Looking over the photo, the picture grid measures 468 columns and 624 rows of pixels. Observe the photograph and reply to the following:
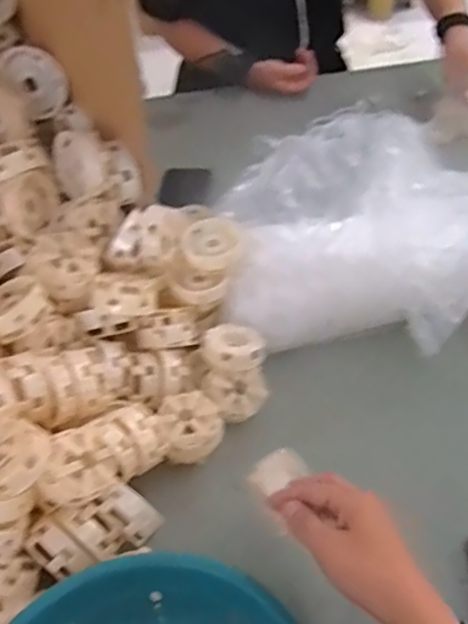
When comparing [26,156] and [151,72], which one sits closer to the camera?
[26,156]

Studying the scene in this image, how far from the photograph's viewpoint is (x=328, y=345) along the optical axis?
2.275 feet

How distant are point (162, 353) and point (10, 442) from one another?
206mm

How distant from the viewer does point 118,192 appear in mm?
686

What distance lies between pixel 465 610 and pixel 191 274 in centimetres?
45.1

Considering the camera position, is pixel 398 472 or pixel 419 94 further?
pixel 419 94

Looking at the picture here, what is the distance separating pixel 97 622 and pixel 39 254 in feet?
1.167

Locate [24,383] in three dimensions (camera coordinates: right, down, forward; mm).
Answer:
(-186, 66, 546)

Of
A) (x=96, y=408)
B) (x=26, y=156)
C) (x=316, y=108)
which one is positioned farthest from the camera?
(x=316, y=108)

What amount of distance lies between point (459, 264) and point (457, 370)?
0.118 metres

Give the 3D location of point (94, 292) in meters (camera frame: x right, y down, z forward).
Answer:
(-0.140, -0.017, 0.631)

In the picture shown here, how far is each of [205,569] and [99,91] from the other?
1.600 feet

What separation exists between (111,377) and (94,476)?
12.5 cm

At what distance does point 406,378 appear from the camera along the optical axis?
2.177 ft

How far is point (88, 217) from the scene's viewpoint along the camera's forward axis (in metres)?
0.679

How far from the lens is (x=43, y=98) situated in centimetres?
71.1

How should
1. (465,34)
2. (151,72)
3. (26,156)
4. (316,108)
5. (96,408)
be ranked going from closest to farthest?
(96,408) → (26,156) → (465,34) → (316,108) → (151,72)

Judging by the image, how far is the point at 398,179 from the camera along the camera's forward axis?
2.445 ft

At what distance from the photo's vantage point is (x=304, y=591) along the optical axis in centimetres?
51.5

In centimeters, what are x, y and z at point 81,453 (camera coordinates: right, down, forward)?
(-13.1, 12.3, 51.4)

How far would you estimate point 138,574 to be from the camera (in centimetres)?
47.3

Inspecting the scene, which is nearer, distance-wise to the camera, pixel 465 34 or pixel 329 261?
pixel 329 261

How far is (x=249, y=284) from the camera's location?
688mm
